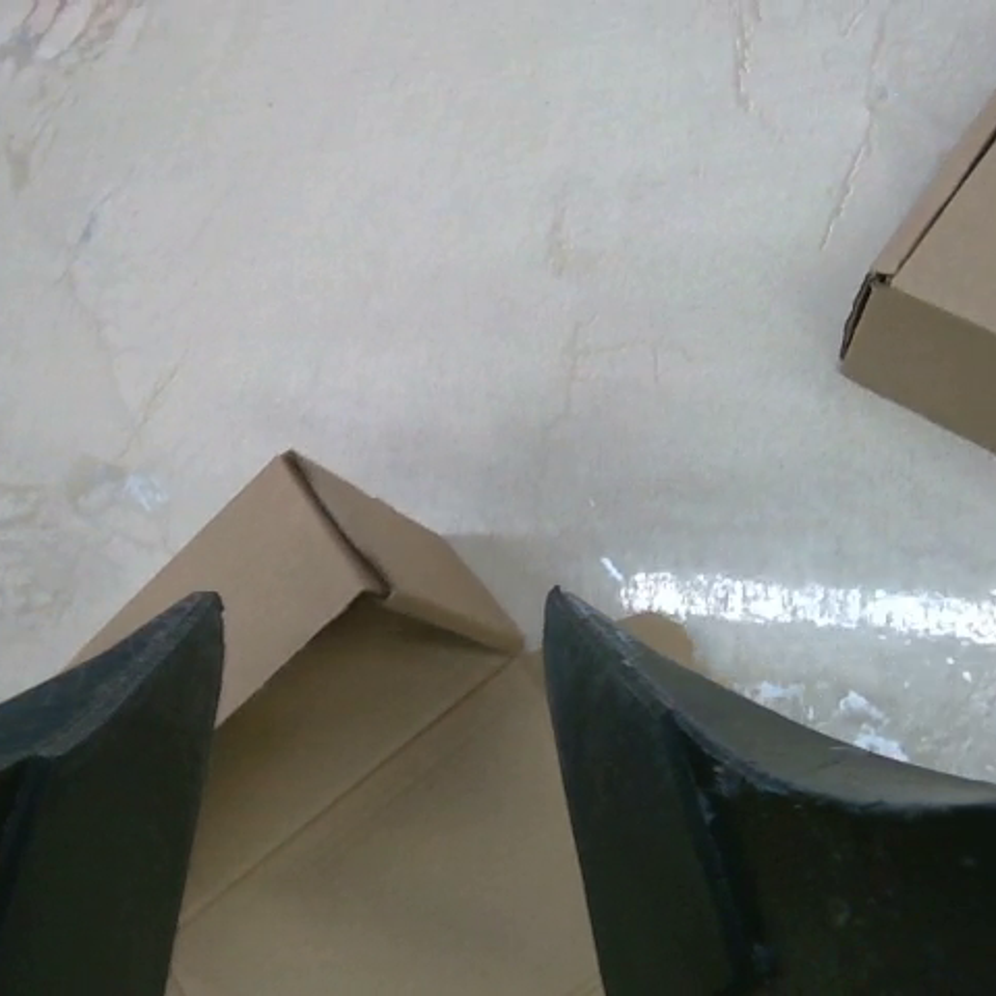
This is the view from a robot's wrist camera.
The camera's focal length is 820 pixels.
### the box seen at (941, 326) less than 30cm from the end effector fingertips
yep

